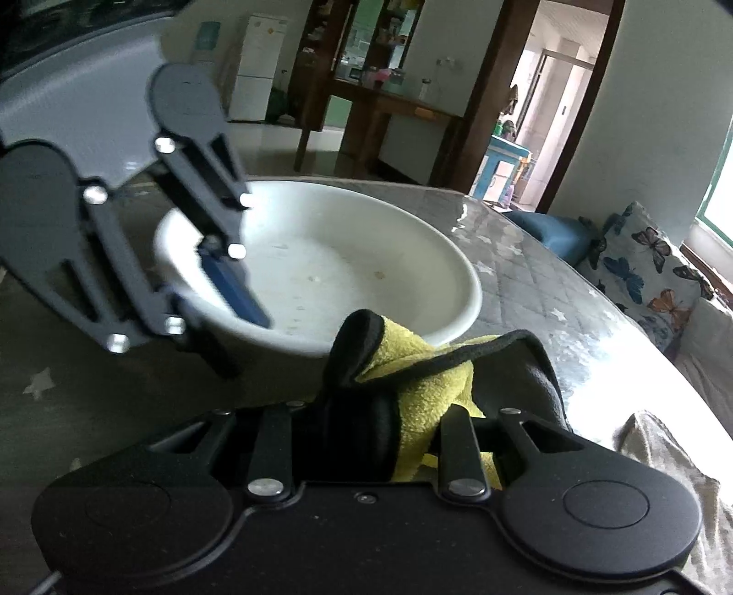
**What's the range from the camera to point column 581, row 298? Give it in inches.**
15.3

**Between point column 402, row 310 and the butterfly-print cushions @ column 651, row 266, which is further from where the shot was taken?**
butterfly-print cushions @ column 651, row 266

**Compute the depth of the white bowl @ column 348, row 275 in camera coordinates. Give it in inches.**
10.4

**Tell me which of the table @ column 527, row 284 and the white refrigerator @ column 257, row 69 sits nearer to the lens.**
table

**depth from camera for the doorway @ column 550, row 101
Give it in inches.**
115.1

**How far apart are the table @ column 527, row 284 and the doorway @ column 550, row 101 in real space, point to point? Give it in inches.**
152.5

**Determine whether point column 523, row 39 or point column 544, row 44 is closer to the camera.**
point column 523, row 39

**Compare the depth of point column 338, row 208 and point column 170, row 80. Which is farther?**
point column 338, row 208

